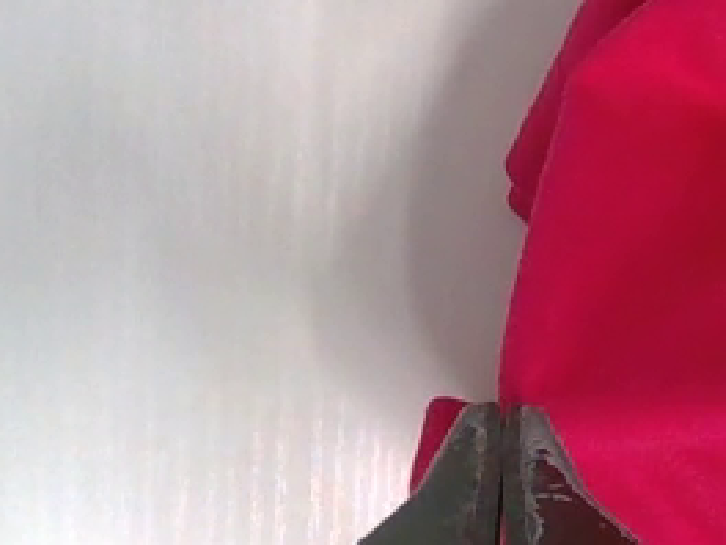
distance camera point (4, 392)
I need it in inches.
8.5 inches
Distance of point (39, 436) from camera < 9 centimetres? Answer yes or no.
no
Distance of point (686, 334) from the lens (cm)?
17.3 centimetres
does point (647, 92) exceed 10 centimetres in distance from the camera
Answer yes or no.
yes
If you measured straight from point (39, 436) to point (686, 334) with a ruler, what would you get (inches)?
4.9 inches
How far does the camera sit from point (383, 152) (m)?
0.211 metres
